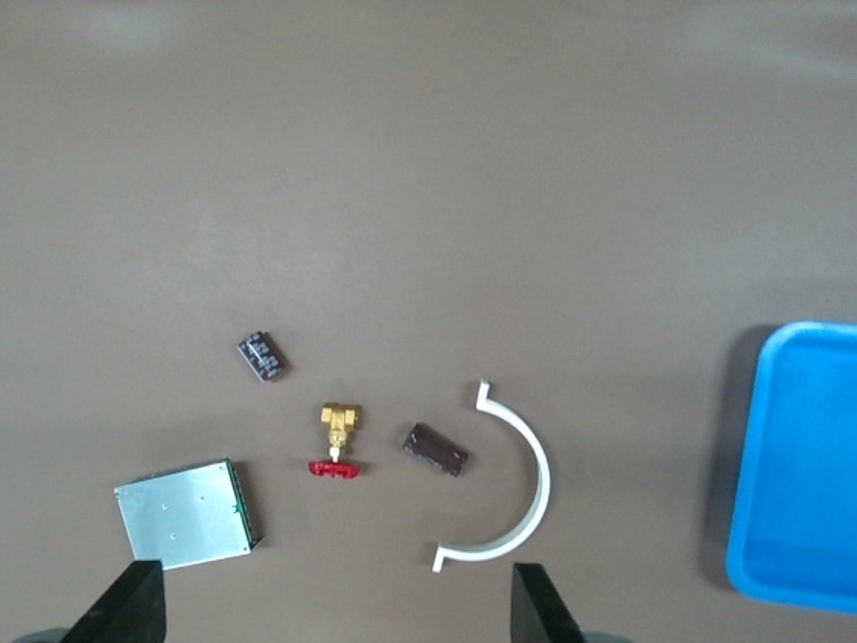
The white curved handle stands 2.6 cm high.
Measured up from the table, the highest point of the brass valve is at 2.7 cm.
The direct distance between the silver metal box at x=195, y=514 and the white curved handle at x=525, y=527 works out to 33.6 cm.
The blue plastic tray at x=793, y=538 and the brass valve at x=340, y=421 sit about 45.6 cm from each other.
